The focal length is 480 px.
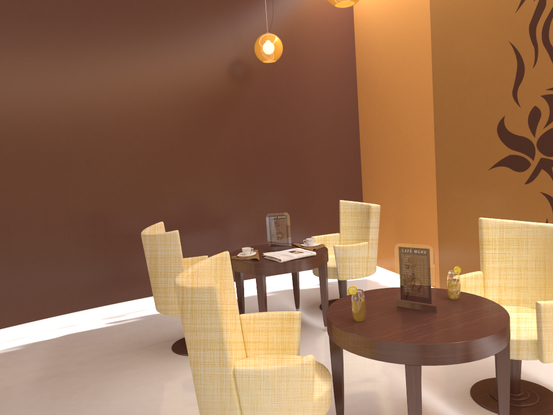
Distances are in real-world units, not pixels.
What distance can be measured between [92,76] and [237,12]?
1.76 metres

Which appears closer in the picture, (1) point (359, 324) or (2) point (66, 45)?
(1) point (359, 324)

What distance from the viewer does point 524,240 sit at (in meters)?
2.98

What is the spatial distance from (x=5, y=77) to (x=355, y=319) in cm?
392

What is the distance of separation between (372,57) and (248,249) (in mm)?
2904

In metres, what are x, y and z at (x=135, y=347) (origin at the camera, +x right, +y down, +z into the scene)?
(-1.18, 1.17, 4.00)

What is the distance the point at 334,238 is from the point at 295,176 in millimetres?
1123

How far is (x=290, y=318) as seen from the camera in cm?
250

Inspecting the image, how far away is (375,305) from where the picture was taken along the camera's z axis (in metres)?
2.53

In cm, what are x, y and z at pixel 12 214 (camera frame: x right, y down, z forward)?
(-245, 6, 444)

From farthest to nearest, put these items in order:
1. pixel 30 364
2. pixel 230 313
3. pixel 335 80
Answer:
pixel 335 80
pixel 30 364
pixel 230 313

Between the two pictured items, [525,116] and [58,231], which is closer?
[525,116]

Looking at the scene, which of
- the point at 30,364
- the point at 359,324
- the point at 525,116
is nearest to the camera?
the point at 359,324

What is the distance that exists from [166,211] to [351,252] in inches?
83.1

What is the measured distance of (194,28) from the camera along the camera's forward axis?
5217mm

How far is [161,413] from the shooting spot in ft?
9.51

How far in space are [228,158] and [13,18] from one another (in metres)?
2.45

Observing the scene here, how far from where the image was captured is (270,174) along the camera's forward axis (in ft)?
18.6

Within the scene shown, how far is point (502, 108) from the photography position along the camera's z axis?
373 centimetres

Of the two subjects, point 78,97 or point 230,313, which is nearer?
point 230,313

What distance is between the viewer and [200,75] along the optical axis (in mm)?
5278

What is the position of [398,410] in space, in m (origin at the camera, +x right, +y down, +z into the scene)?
(0.70, 1.17, 2.75)

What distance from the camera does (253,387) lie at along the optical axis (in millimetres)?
1876
